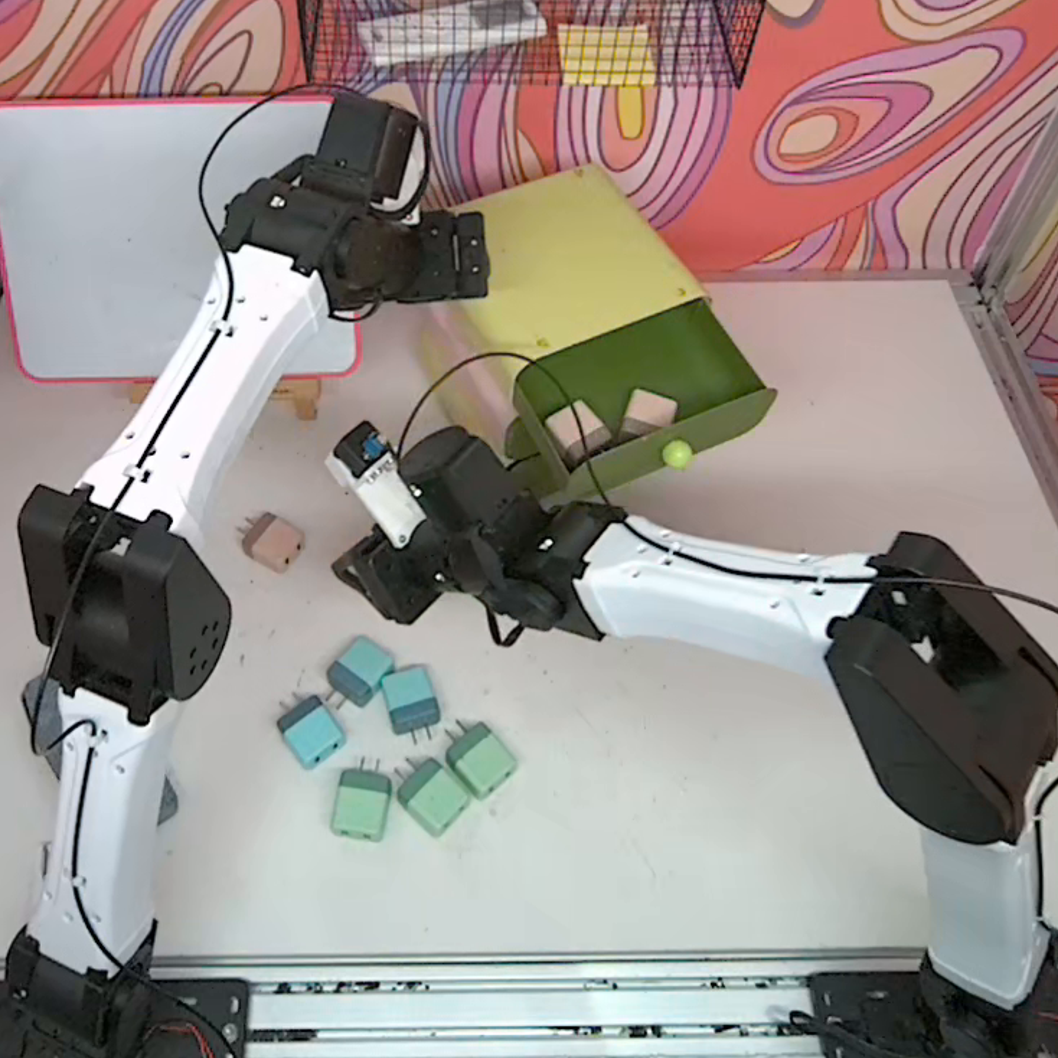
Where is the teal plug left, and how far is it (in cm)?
(307, 724), 87.4 cm
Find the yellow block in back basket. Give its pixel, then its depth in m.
(591, 48), 0.923 m
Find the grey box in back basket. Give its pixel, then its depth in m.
(483, 20), 0.901 m
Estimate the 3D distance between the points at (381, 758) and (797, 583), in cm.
44.6
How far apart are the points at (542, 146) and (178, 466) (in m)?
0.695
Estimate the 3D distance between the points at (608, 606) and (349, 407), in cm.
51.0
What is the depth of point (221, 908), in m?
0.853
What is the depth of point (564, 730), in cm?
89.7
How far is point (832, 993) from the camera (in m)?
0.761
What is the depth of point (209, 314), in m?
0.603
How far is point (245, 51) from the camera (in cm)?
104.0
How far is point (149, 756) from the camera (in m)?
0.592
